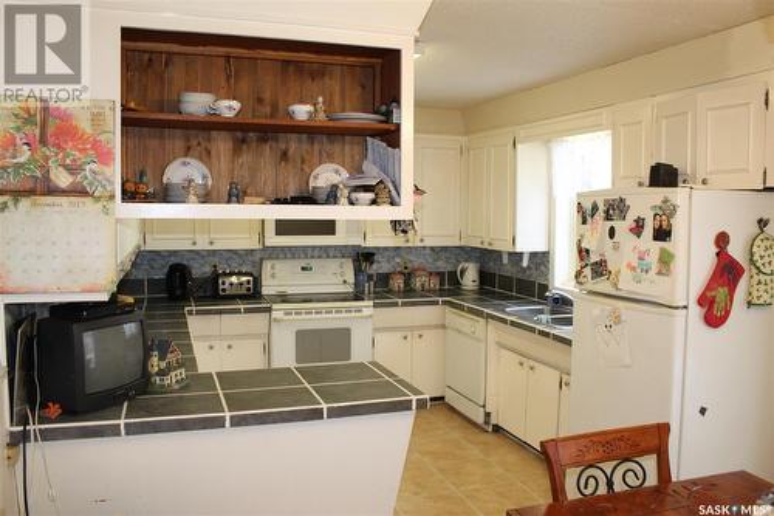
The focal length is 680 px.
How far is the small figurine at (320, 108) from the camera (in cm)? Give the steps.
Edge pixels: (320, 96), (320, 121)
Actual size ≈ 9.2 cm
Size in pixels = 121 − 96 = 25 px
Distance from the camera = focal length × actual size / size in pixels = 680 × 9.2 / 25 = 250.2 cm
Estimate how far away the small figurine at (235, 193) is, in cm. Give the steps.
Edge pixels: (235, 181), (234, 203)
Actual size ≈ 8.2 cm
Size in pixels = √((235 − 234)² + (203 − 181)²) = 22 px
Distance from the camera = focal length × actual size / size in pixels = 680 × 8.2 / 22 = 253.5 cm
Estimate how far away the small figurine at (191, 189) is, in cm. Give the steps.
Edge pixels: (192, 178), (191, 203)
Actual size ≈ 8.8 cm
Size in pixels = √((192 − 191)² + (203 − 178)²) = 25 px
Distance from the camera = focal length × actual size / size in pixels = 680 × 8.8 / 25 = 239.4 cm
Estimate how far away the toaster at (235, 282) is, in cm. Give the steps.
Edge pixels: (214, 284), (256, 284)
Actual size ≈ 29.6 cm
Size in pixels = 256 − 214 = 42 px
Distance from the camera = focal length × actual size / size in pixels = 680 × 29.6 / 42 = 479.2 cm
